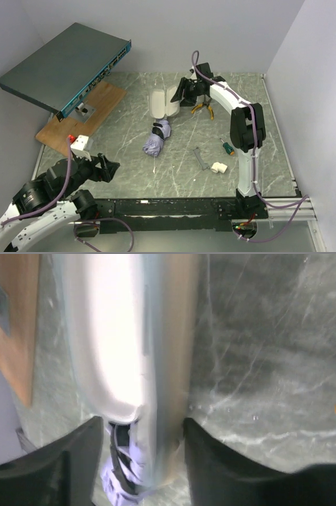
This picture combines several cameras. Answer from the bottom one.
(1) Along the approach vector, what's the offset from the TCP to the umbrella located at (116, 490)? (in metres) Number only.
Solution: 0.023
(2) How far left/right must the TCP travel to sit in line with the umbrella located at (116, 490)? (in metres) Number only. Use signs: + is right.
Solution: -0.041
